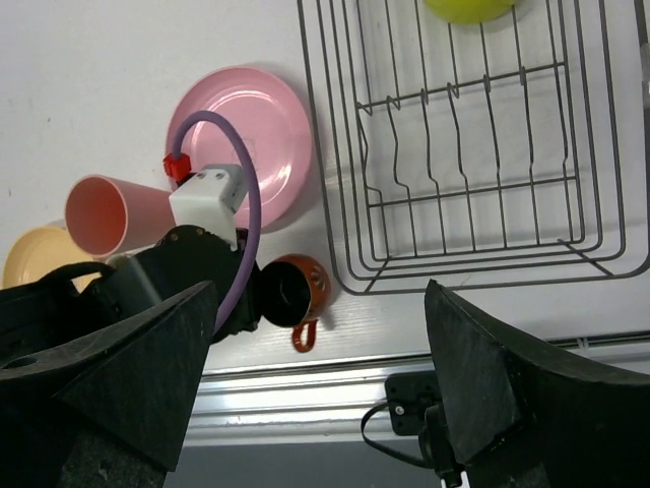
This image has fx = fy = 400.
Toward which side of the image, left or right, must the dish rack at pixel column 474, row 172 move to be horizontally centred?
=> left
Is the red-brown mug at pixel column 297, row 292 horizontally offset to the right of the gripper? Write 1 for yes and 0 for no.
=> 0
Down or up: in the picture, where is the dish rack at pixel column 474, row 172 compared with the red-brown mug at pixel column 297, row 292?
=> up
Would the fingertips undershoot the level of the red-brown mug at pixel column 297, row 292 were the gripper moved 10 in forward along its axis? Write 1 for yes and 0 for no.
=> 0
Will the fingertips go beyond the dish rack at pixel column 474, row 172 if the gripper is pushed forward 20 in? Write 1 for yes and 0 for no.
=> 1
